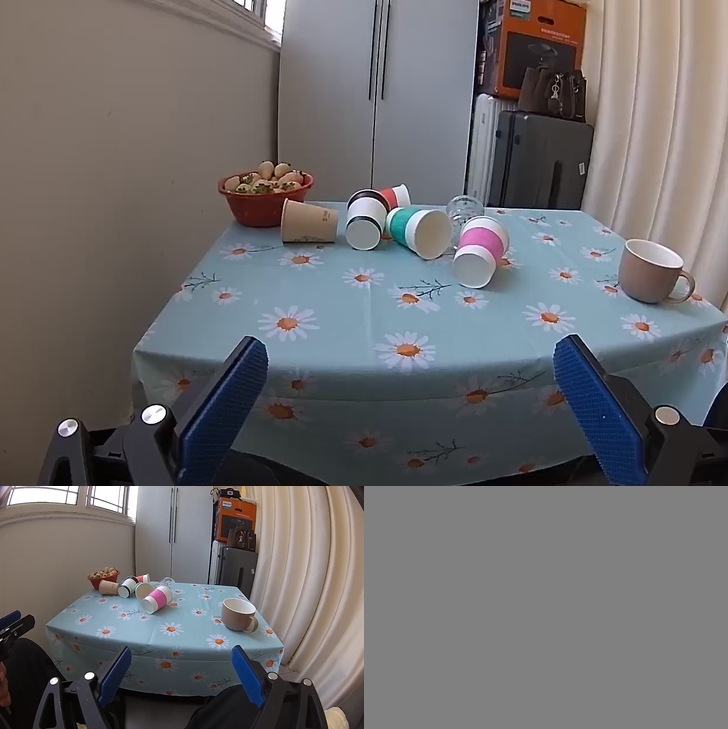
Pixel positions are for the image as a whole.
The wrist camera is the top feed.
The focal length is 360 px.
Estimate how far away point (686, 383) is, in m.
0.409
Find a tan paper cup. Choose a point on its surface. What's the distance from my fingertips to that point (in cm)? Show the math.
Where the fingertips would meet: pixel (413, 335), depth ≈ 13.1 cm
Tan paper cup: pixel (310, 222), depth ≈ 53.2 cm
Forward = object depth - fingertip depth = 53.2 - 13.1 = 40.1 cm
Right of the fingertips ≈ -15.7 cm
Down from the fingertips ≈ -6.2 cm
Distance = √(forward² + right² + down²) = √(40.1² + (-15.7)² + (-6.2)²) = 43.5 cm
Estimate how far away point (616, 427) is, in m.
0.068
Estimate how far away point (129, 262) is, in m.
0.587
